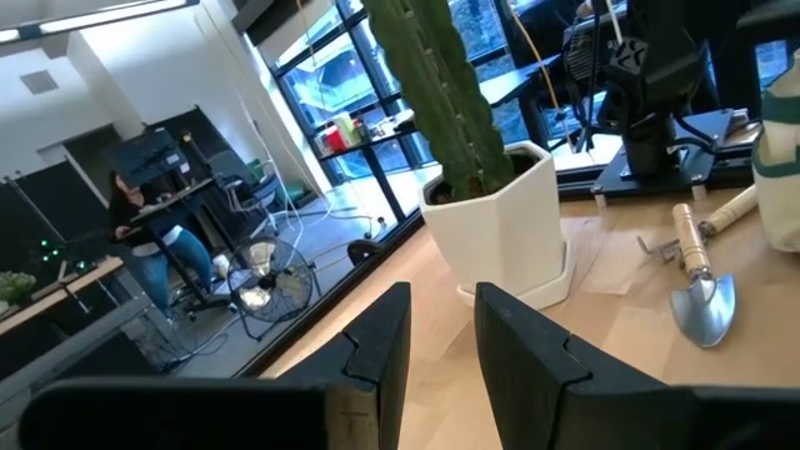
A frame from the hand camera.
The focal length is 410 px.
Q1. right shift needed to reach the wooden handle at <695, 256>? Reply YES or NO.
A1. YES

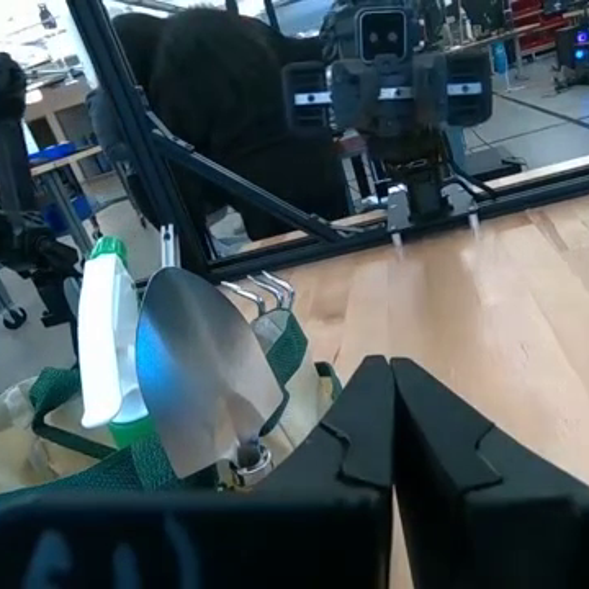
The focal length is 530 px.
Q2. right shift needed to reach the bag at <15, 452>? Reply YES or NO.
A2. NO

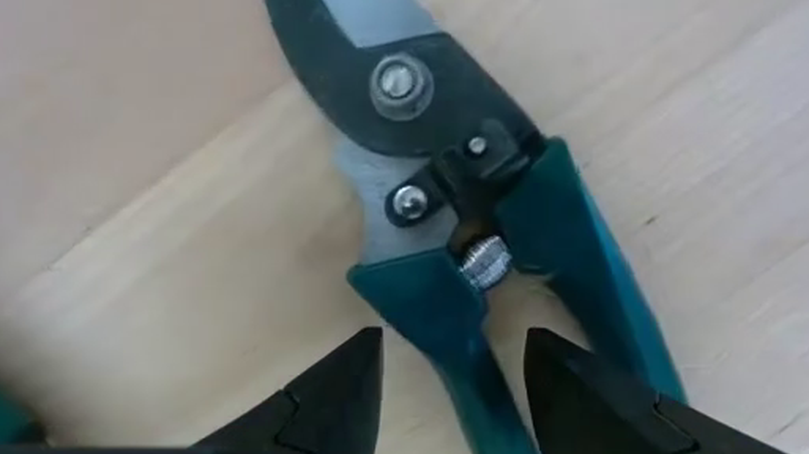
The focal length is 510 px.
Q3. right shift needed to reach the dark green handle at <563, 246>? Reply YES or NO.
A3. YES

